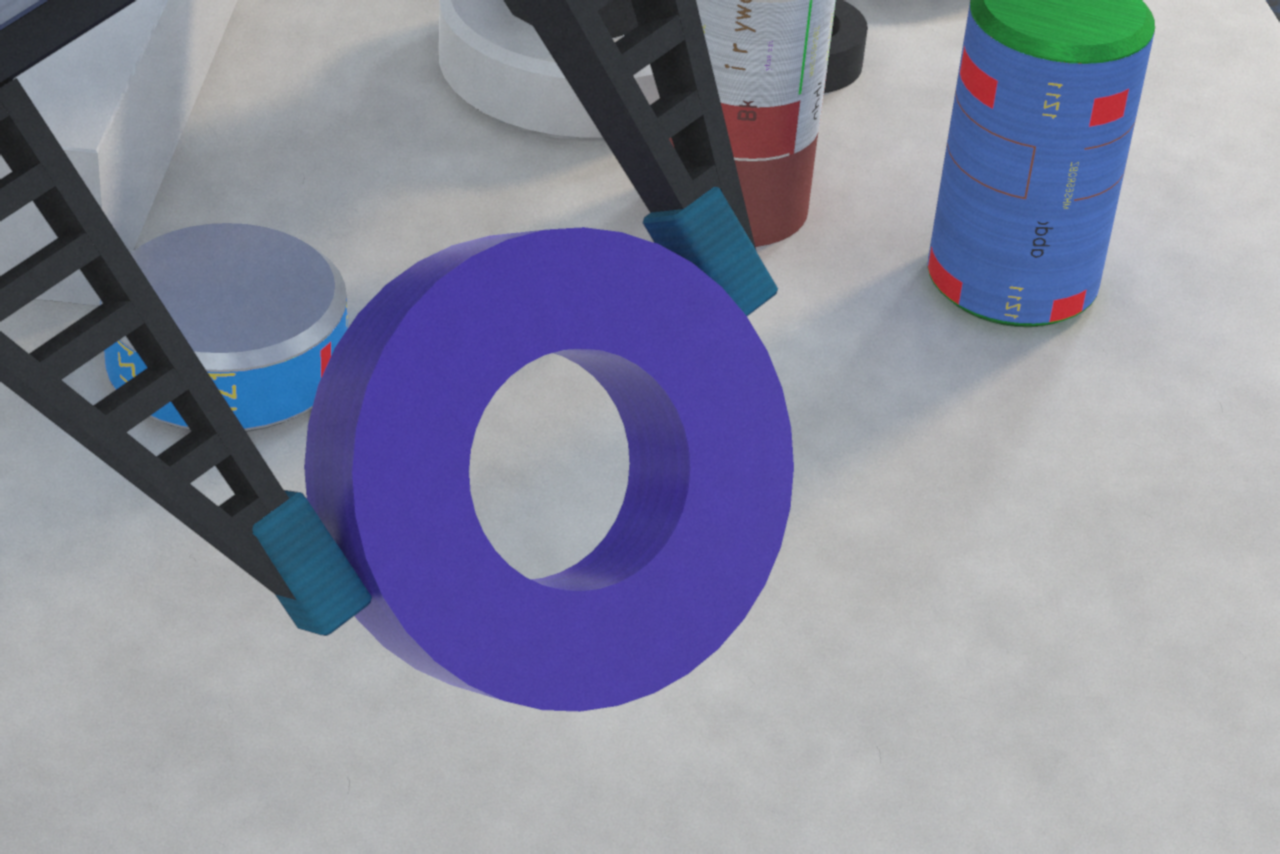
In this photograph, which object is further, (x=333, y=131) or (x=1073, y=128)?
(x=333, y=131)

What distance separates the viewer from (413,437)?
1.097ft

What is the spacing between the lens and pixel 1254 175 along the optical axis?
1076 millimetres

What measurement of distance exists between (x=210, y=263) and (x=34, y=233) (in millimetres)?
68

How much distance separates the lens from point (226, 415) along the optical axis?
32.7 centimetres

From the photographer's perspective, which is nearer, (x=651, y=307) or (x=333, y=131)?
(x=651, y=307)

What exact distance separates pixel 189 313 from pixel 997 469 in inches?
11.23

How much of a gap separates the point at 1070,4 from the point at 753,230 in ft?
0.504

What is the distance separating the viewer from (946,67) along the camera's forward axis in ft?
3.697

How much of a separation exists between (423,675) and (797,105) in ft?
0.931

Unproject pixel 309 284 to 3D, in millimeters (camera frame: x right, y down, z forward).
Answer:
(-116, -50, 915)

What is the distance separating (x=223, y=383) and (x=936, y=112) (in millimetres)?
360

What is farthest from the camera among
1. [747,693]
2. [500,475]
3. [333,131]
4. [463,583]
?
[333,131]

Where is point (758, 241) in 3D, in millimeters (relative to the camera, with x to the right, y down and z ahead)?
(46, -72, 1011)

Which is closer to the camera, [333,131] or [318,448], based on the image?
[318,448]

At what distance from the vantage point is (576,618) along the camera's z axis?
34.5 cm

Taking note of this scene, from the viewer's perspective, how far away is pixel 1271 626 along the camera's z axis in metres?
0.862

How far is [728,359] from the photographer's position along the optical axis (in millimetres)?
354

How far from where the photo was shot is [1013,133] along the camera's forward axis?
0.929 metres

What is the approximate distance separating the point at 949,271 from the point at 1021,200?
49mm

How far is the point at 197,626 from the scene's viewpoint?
829 millimetres

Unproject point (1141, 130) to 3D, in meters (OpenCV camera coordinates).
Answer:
(0.210, -0.124, 1.097)

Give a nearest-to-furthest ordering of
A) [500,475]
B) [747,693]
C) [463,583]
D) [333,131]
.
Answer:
[463,583], [747,693], [500,475], [333,131]
